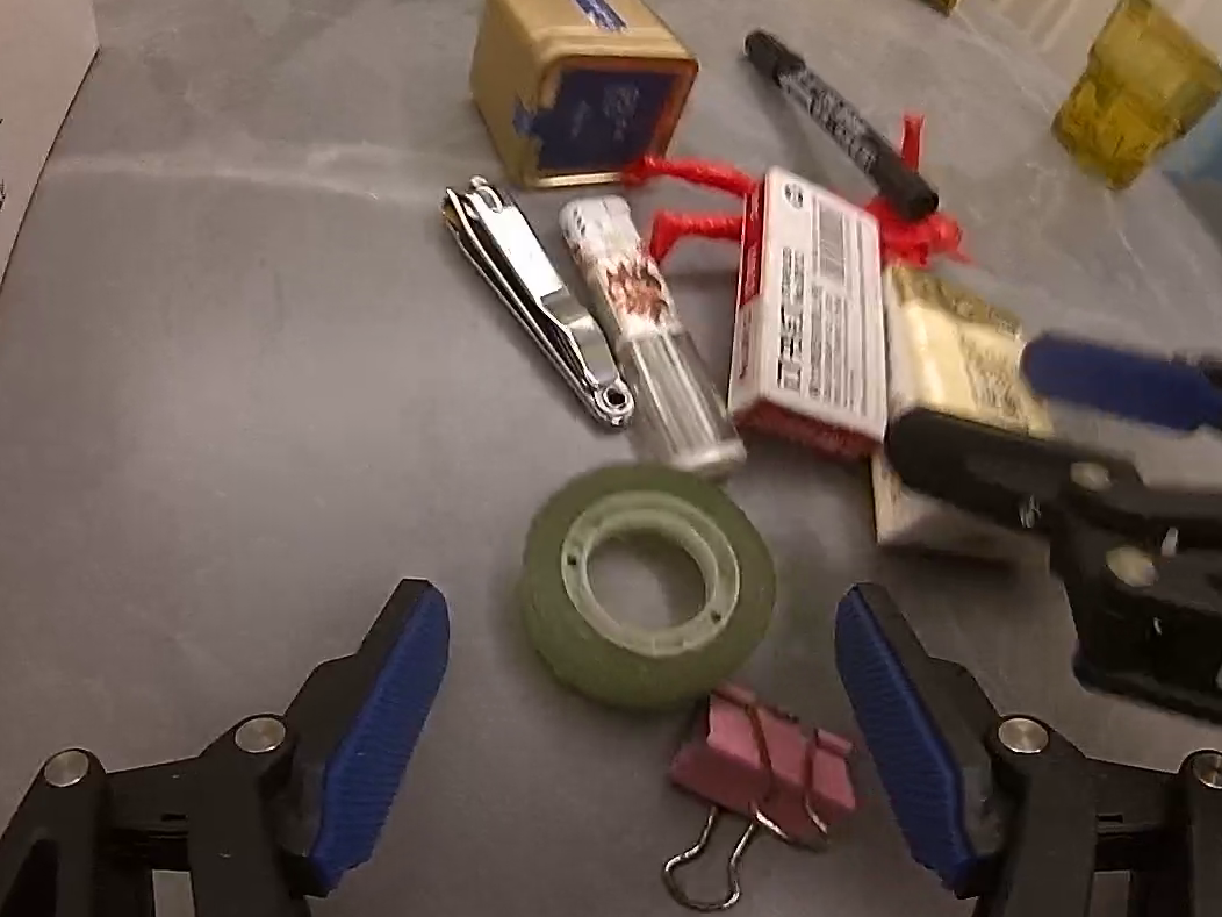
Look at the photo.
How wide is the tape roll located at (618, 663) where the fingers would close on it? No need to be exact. 5 cm.
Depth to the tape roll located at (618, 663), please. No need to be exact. 12 cm.
